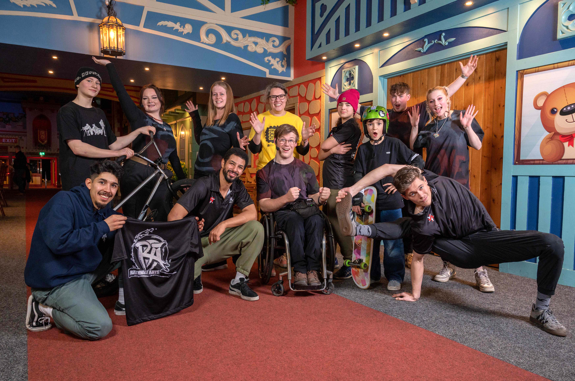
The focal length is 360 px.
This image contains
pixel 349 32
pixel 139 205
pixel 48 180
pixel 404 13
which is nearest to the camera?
pixel 139 205

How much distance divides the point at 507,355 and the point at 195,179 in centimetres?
235

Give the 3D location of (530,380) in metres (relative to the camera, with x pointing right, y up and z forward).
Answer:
(1.03, -0.80, 1.52)

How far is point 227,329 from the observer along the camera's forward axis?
2006 millimetres

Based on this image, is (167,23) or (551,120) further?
(167,23)

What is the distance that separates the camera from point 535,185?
307cm

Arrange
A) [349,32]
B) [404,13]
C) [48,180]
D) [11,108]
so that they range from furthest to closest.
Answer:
[48,180] → [11,108] → [349,32] → [404,13]

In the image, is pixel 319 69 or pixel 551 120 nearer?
pixel 551 120

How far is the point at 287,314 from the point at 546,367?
1312 millimetres

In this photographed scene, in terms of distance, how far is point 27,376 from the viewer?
151 centimetres

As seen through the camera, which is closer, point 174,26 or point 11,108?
point 174,26

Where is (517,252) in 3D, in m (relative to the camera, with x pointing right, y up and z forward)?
(1.34, -0.36, 2.11)

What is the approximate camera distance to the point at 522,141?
3107 millimetres

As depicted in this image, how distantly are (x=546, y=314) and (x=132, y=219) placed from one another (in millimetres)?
2394

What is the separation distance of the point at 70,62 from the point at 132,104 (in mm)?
3213

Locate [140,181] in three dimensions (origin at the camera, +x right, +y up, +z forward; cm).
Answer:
(-116, 7, 284)

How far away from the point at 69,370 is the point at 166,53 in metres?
4.58

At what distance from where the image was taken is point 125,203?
2816 mm

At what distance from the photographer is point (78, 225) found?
1.90 meters

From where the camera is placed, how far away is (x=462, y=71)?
3.07 meters

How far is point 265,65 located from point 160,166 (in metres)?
3.57

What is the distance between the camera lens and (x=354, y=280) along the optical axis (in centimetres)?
274

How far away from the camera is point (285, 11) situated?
5953 mm
